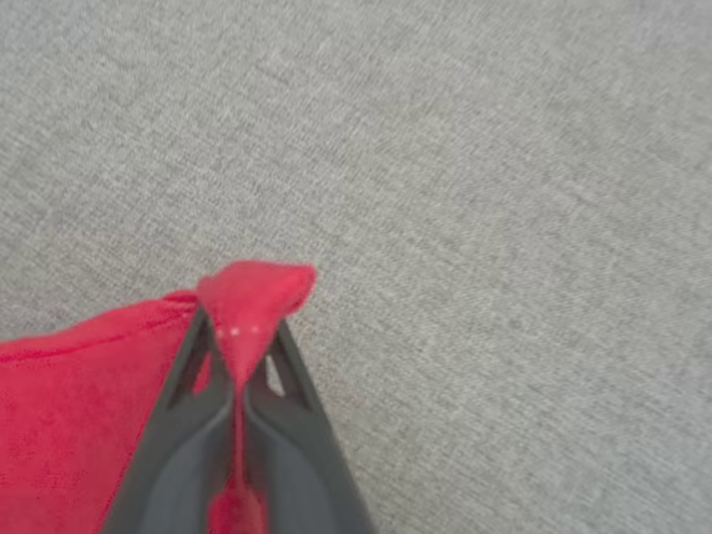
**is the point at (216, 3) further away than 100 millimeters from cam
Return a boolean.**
true

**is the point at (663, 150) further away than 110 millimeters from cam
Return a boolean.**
true

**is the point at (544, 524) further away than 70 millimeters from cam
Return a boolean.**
true

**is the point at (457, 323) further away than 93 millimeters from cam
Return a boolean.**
true

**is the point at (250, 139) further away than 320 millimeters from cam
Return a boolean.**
false

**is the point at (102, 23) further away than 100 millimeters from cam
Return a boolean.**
true

